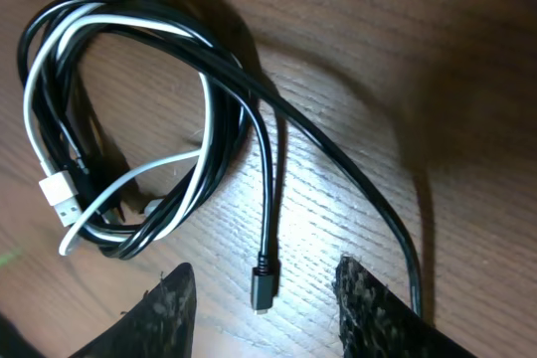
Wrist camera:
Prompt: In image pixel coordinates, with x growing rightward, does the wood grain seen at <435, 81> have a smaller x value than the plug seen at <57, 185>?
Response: no

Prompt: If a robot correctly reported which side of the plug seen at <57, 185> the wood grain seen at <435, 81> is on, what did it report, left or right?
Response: right

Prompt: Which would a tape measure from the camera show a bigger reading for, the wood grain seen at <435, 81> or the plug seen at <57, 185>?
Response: the plug

